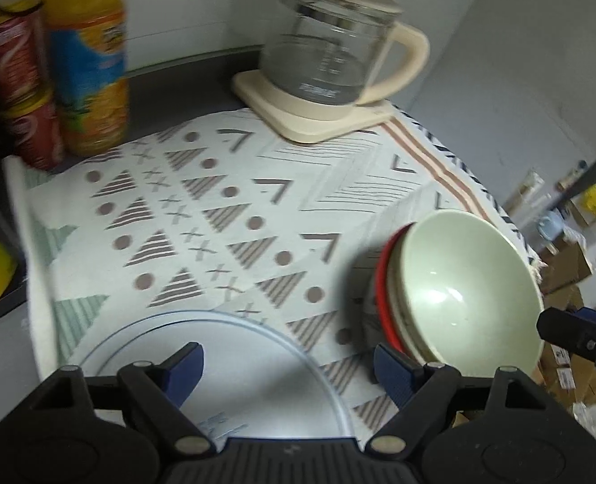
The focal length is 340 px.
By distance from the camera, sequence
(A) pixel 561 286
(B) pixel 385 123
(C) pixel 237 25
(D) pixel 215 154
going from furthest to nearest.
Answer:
1. (A) pixel 561 286
2. (B) pixel 385 123
3. (C) pixel 237 25
4. (D) pixel 215 154

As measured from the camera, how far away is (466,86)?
91.3 centimetres

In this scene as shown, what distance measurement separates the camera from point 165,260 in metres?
0.283

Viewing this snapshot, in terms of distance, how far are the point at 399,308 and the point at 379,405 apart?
0.365ft

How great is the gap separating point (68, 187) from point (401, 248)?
32.8 centimetres

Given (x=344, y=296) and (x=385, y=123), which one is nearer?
(x=344, y=296)

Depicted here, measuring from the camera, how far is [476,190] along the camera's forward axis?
48.7 cm

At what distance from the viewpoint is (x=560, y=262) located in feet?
3.323

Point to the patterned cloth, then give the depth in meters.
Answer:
(227, 220), 0.326 meters

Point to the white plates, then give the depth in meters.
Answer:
[222, 373], 0.215 meters

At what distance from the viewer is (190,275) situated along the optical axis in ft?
0.926

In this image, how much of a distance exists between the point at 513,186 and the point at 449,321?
0.907m

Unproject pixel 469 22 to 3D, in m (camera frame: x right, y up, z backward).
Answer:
(0.539, 0.706, -0.783)

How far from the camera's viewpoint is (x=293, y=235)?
337mm

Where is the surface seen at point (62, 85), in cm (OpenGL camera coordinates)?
(-22.8, 16.0, -24.0)

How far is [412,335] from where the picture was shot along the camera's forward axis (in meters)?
0.203

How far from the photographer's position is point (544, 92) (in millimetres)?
719

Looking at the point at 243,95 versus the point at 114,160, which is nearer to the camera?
the point at 114,160

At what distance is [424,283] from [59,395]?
29.2 centimetres

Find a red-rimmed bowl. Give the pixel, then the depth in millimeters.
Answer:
[383,283], 236 millimeters
